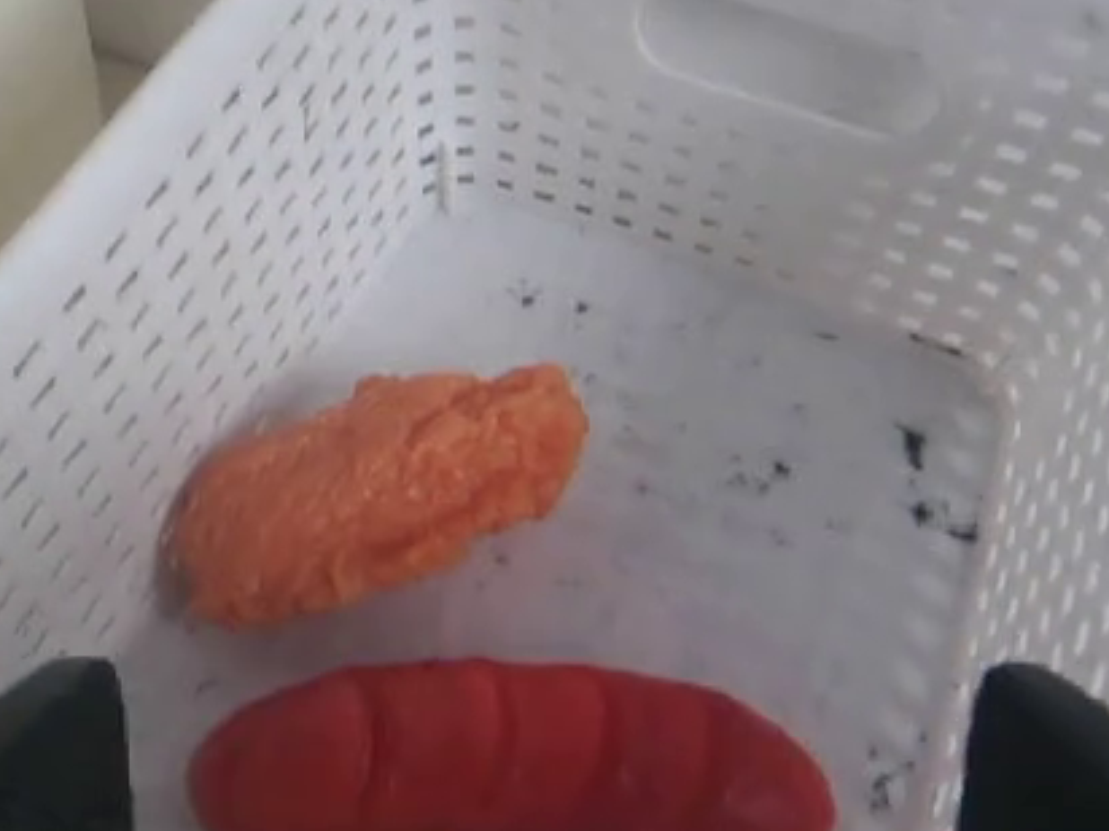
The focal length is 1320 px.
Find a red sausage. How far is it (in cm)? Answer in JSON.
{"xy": [507, 767], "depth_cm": 18.7}
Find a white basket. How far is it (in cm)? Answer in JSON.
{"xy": [1086, 334], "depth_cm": 22.8}
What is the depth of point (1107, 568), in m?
0.176
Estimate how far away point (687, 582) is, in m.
0.232
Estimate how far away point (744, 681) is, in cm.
22.3
